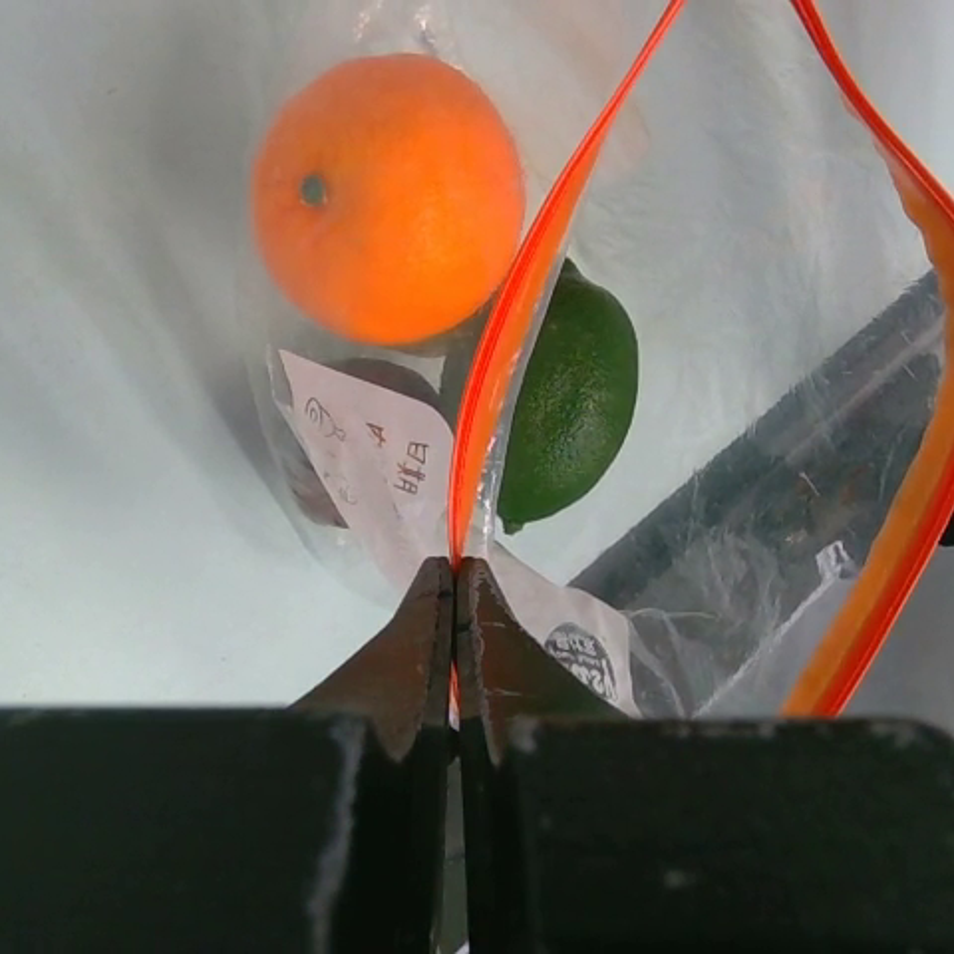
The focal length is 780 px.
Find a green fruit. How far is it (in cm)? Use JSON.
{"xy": [573, 396], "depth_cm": 26.5}
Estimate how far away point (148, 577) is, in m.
0.300
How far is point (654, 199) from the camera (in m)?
0.396
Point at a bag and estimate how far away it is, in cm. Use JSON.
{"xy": [756, 517], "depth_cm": 50.9}
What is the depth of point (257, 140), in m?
0.283
